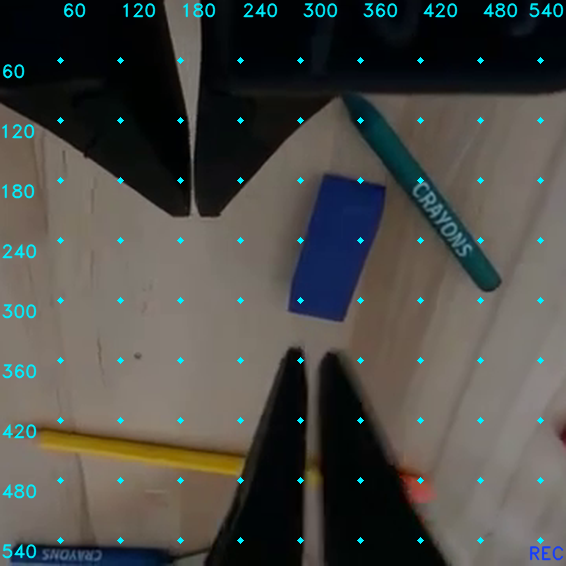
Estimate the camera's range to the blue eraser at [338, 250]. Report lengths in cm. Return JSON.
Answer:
{"value_cm": 16.7}
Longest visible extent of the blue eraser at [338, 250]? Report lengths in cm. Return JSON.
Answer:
{"value_cm": 4.9}
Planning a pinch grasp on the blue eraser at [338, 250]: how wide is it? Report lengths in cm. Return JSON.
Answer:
{"value_cm": 2.1}
